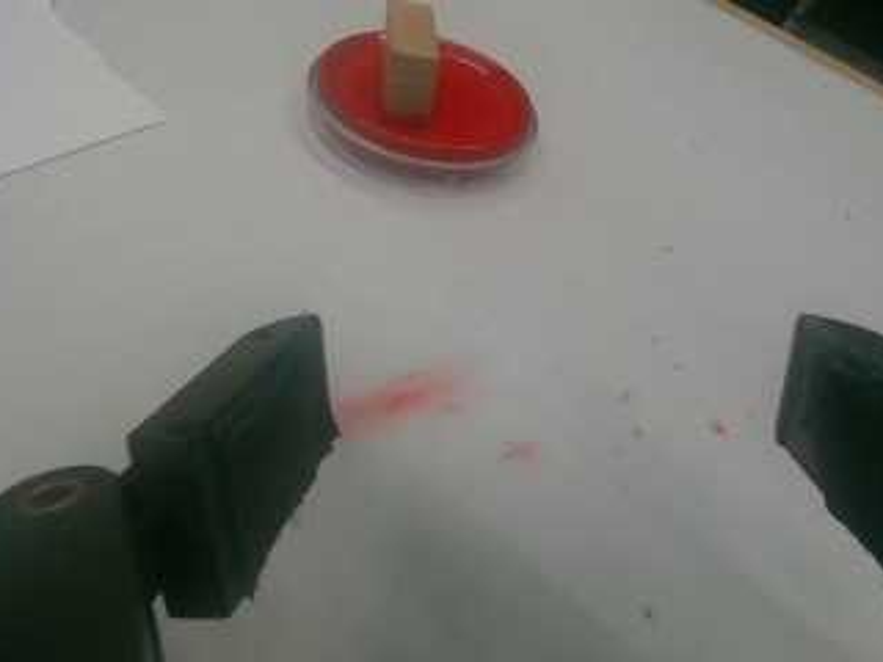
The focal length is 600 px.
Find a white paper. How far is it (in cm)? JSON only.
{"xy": [26, 100], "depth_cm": 17.6}
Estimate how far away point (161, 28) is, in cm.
21.6
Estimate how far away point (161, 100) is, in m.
0.19
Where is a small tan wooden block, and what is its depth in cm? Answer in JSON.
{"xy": [412, 39], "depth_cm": 17.9}
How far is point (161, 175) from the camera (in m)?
0.17
